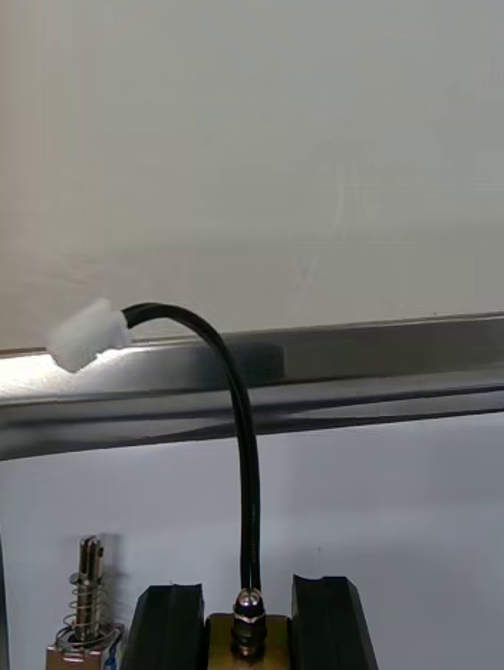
lens-to-point at (448, 459) distance = 15 centimetres
nearest to cam (the point at (66, 366)|the point at (105, 606)) = the point at (66, 366)
depth at the point at (96, 578) = 14 centimetres
distance the point at (134, 284) to the point at (438, 433) = 9 centimetres
the point at (134, 284) camera range = 15 centimetres
